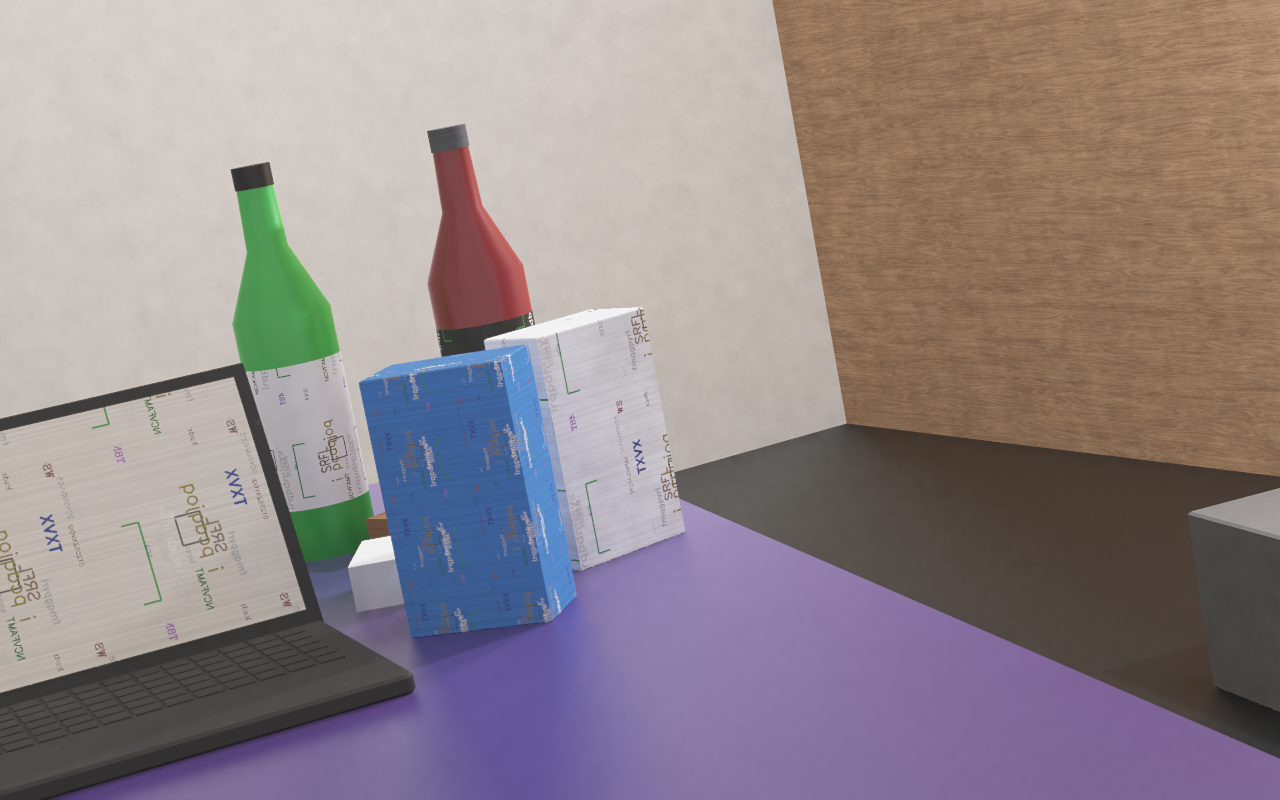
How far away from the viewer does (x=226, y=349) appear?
17.515 feet

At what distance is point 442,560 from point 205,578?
166 millimetres

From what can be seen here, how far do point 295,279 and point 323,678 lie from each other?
0.479 metres

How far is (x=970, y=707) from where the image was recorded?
1.177 m

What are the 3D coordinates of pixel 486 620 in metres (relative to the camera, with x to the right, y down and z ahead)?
(-0.096, 0.138, 1.517)

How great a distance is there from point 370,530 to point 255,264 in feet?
0.716

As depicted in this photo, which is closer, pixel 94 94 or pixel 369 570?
pixel 369 570

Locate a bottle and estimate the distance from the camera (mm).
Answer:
(298, 379), 1817 mm

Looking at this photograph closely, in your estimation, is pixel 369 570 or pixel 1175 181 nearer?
pixel 369 570

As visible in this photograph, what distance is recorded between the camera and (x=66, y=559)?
5.065 ft

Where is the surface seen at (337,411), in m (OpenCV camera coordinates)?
(-0.229, 0.009, 1.835)

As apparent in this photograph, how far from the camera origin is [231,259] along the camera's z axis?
5332 millimetres

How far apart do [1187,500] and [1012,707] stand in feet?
11.627

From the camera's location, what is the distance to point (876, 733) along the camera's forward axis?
3.820 ft

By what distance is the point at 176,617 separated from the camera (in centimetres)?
155.2

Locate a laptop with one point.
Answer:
[156, 590]

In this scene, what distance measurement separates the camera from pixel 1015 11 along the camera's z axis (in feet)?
16.565

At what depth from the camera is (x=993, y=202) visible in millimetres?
5281

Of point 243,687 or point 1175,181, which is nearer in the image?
point 243,687
